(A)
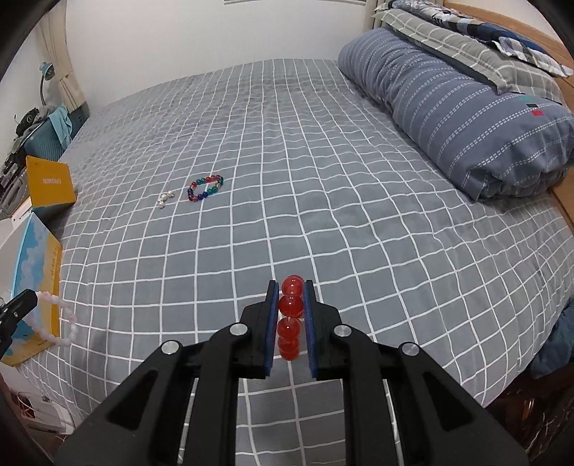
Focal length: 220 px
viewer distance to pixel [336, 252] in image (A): 277 millimeters
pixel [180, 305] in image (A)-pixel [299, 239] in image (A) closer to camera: pixel [180, 305] in image (A)
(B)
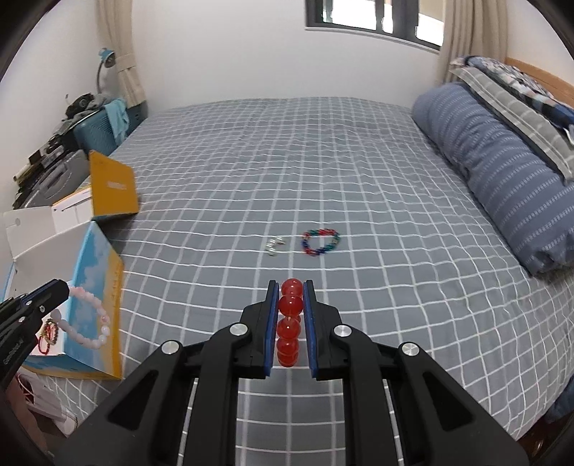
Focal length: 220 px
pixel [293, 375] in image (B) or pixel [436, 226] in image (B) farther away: pixel [436, 226] in image (B)
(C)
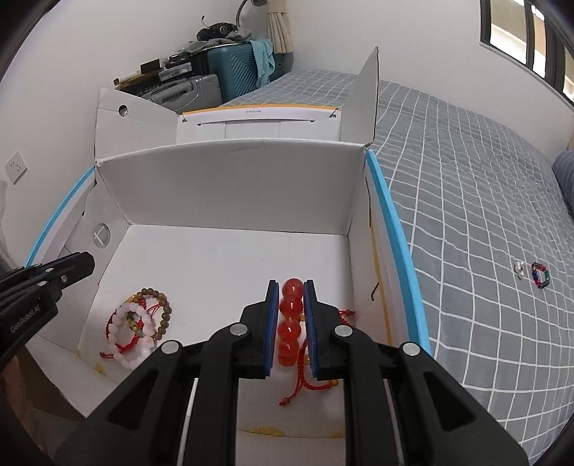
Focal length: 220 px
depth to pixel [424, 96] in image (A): 340 millimeters
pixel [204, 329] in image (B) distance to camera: 264 millimeters
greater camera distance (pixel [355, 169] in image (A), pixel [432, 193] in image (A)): pixel [355, 169] in image (A)
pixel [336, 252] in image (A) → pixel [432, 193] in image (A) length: 211 millimeters
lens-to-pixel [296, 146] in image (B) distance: 678 millimeters
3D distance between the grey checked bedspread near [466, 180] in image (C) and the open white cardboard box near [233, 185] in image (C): 492 millimeters
